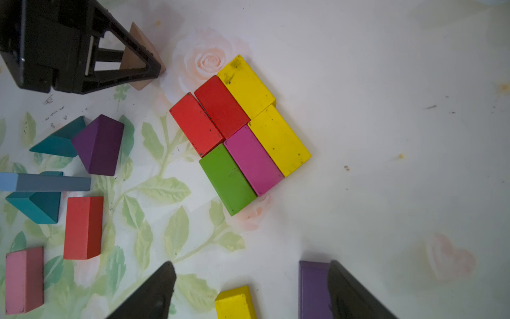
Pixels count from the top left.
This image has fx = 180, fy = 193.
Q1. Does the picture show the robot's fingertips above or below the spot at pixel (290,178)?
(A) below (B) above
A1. A

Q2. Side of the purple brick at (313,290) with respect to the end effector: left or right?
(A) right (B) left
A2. A

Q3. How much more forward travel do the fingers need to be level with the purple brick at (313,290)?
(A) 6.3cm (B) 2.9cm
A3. B

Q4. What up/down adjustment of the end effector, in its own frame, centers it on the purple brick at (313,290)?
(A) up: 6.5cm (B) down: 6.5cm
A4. B

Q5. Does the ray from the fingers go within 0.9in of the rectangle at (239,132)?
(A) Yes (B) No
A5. B

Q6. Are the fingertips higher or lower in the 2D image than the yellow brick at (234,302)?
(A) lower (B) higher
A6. B

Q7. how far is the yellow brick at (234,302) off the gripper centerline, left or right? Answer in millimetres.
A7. Left: 14mm.

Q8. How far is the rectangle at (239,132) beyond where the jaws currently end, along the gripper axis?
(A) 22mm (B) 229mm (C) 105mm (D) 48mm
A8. C

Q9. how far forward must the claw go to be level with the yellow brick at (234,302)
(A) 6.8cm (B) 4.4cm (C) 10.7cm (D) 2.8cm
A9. D

